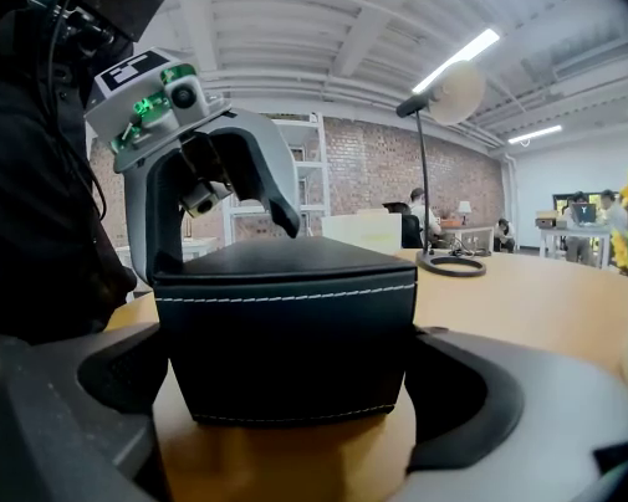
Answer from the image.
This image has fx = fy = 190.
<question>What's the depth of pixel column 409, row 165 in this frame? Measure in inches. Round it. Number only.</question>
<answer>105</answer>
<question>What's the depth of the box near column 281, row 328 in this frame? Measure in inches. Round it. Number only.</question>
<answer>3</answer>
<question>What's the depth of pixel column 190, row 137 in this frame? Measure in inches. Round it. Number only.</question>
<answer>4</answer>
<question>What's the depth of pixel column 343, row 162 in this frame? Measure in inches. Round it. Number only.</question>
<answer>93</answer>
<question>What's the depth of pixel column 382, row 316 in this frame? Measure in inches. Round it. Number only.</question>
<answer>3</answer>
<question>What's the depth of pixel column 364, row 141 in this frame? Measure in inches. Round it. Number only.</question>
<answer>95</answer>
